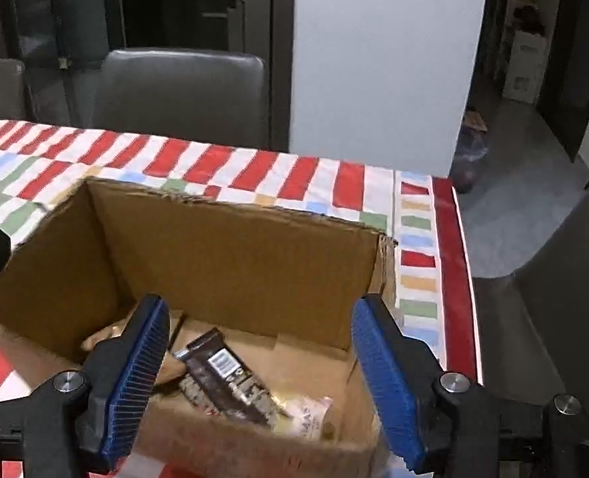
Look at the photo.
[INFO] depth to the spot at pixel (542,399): 560 mm
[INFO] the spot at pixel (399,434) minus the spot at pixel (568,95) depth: -2245 mm
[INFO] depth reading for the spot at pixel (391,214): 517 mm
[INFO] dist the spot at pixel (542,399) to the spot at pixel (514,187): 1646 mm
